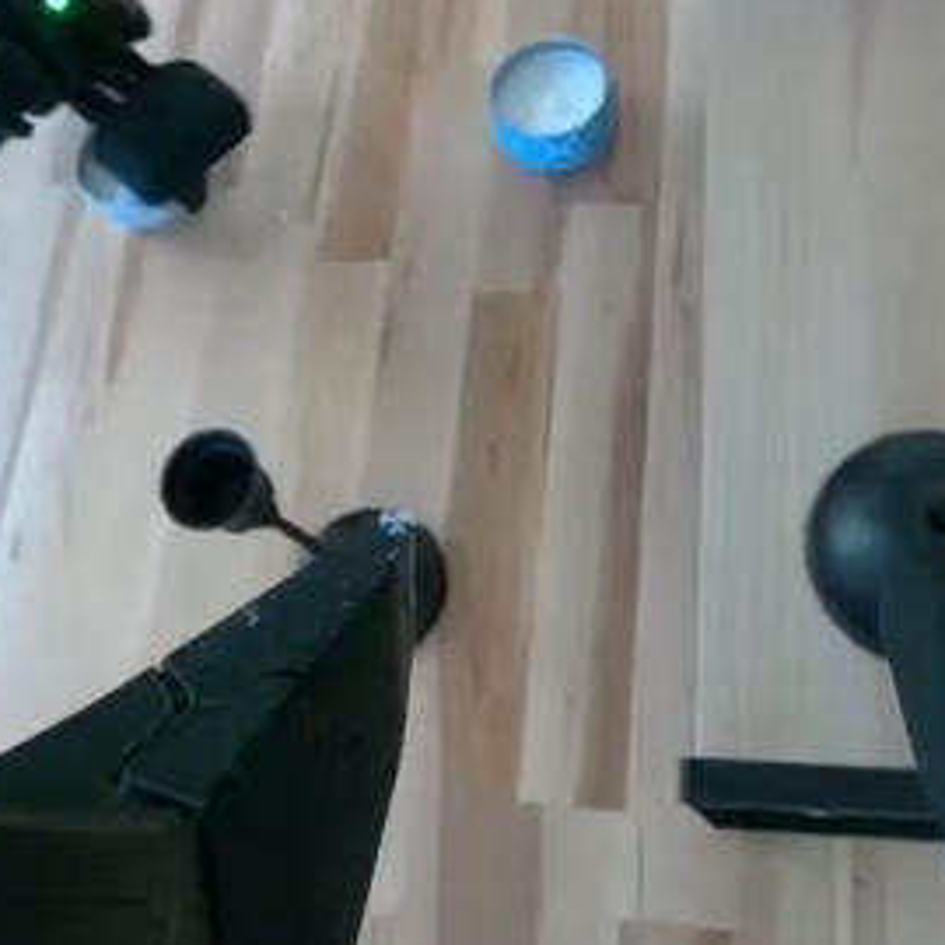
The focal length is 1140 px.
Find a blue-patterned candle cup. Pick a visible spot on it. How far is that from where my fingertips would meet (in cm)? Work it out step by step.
Where the fingertips would meet: at (650, 600), depth ≈ 11.0 cm
Blue-patterned candle cup: at (551, 82), depth ≈ 56.2 cm
Ahead = object depth - fingertip depth = 56.2 - 11.0 = 45.2 cm
Right of the fingertips ≈ -0.7 cm
Down from the fingertips ≈ -17.8 cm
Distance = √(ahead² + right² + down²) = √(45.2² + (-0.7)² + (-17.8)²) = 48.6 cm
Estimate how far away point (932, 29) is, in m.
0.393
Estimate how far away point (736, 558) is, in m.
0.337
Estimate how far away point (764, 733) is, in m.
0.316
